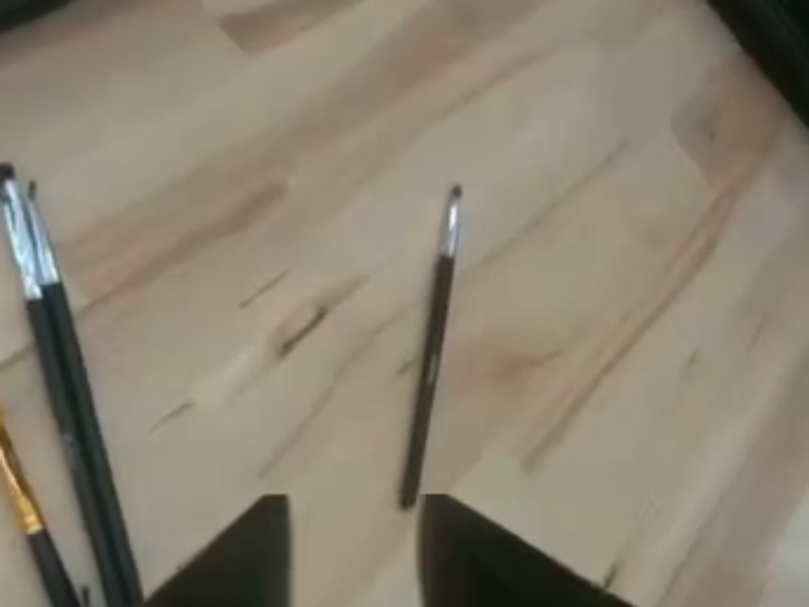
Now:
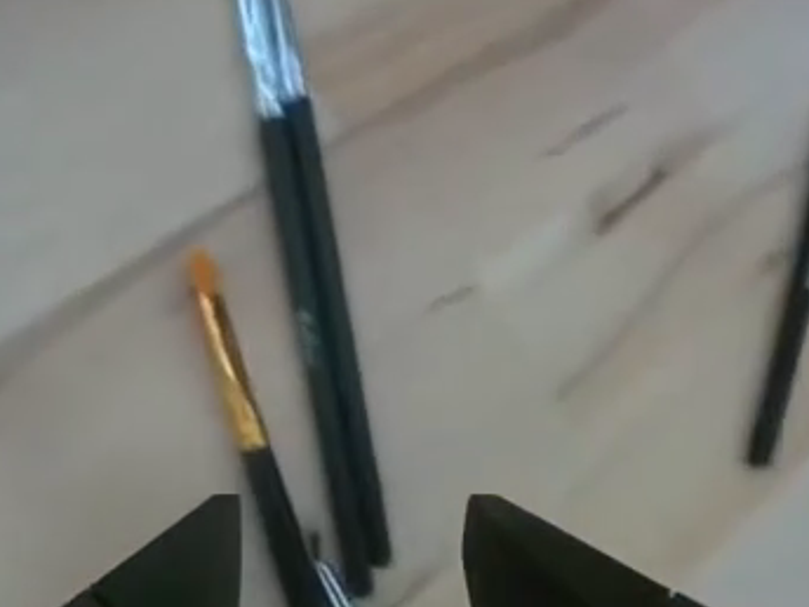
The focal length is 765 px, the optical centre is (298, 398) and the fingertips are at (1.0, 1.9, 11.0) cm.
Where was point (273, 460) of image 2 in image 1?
[50, 540]
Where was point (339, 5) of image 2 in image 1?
[81, 216]
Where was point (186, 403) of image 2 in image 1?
out of view
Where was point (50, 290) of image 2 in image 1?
out of view
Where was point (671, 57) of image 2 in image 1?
[324, 232]
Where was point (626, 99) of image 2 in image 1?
[295, 263]
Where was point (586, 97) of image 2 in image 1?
[266, 264]
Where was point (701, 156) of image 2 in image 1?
[351, 297]
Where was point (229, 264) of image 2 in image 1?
[9, 404]
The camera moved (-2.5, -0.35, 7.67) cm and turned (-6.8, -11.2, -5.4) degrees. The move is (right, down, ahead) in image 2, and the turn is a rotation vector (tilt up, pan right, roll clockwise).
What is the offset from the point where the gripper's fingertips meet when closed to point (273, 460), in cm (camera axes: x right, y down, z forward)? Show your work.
Match in image 1: (50, 540)
Lens distortion: small
Without the rotation = (50, 540) rotated by (6.8, 11.2, 5.4) degrees = (202, 428)
Disparity in x = 202 - 273 = -71 px
Pixels from centre = 202 - 298 = -96 px
Depth = (focal length * move right - pixels from centre * move ahead) / disparity = (765 * (-2.5) - (-96) * 7.67) / (-71) = (-1912.5 - (-736.32)) / (-71) = -1176.18 / (-71) = 16.6 cm
Right of the camera = (x - centre x) * depth / focal length = (273 - 298) * 16.6 / 765 = -0.5 cm
Down from the camera = (y - centre y) * depth / focal length = (460 - 398) * 16.6 / 765 = 1.3 cm
From the fingertips = (right, down, depth) - fingertips = (-0.5, 1.3, 16.6) - (1.0, 1.9, 11.0) = (-1.5, -0.6, 5.6) cm
Between the fingers? no
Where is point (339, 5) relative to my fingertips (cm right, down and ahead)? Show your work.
Match in image 1: (81, 216)
Lens distortion: small
Without the rotation = (81, 216) rotated by (6.8, 11.2, 5.4) degrees = (253, 112)
Disparity in y = 112 - 5 = 107 px
Pixels from centre = 112 - 398 = -286 px
Depth = (focal length * move down - pixels from centre * move ahead) / disparity = (765 * (-0.35) - (-286) * 7.67) / 107 = (-267.75 - (-2193.62)) / 107 = 1925.87 / 107 = 18.0 cm
Right of the camera = (x - centre x) * depth / focal length = (339 - 298) * 18.0 / 765 = 1.0 cm
Down from the camera = (y - centre y) * depth / focal length = (5 - 398) * 18.0 / 765 = -9.2 cm
From the fingertips = (right, down, depth) - fingertips = (1.0, -9.2, 18.0) - (1.0, 1.9, 11.0) = (0.0, -11.1, 7.0) cm
Between the fingers? no
